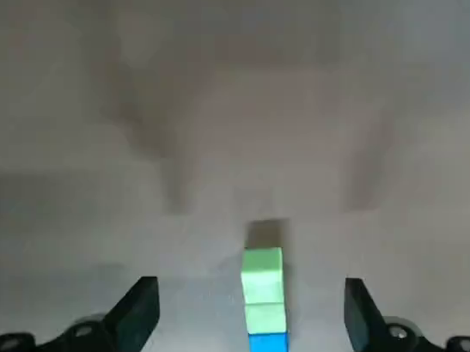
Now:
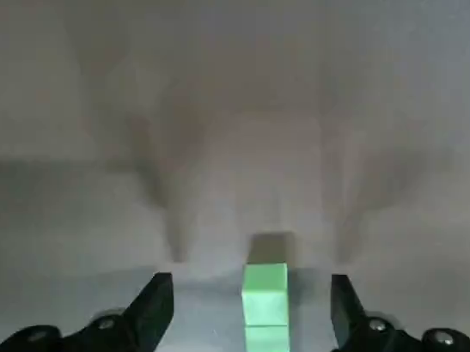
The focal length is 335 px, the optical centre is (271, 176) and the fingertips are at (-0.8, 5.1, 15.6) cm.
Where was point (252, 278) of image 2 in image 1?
[249, 262]
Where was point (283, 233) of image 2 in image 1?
[280, 219]
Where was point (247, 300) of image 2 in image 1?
[245, 282]
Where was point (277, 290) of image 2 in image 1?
[273, 272]
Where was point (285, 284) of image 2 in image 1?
[280, 266]
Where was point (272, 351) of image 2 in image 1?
[270, 327]
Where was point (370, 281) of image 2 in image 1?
[373, 266]
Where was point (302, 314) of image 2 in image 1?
[299, 290]
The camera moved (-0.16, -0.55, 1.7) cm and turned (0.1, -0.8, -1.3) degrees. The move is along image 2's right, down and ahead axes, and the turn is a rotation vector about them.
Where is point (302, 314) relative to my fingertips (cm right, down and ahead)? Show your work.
In image 1: (299, 290)
Lens distortion: small
Corrected for the turn = (299, 290) rotated by (-0.1, 0.8, 1.3) degrees = (301, 291)
Disparity in y = 291 − 314 = -23 px
Pixels from centre = 291 − 176 = 115 px
Depth = (focal length × move down − pixels from centre × move ahead) / disparity = (335 × (-0.55) − 115 × 1.7) / (-23) = (-184.25 − 195.5) / (-23) = -379.75 / (-23) = 16.5 cm
Right of the camera = (x − centre x) × depth / focal length = (302 − 271) × 16.5 / 335 = 1.5 cm
Down from the camera = (y − centre y) × depth / focal length = (314 − 176) × 16.5 / 335 = 6.8 cm
Offset = (right, down, depth) − fingertips = (1.5, 6.8, 16.5) − (-0.8, 5.1, 15.6) = (2.3, 1.7, 0.9) cm
Would the fingertips close on that exact spot? no
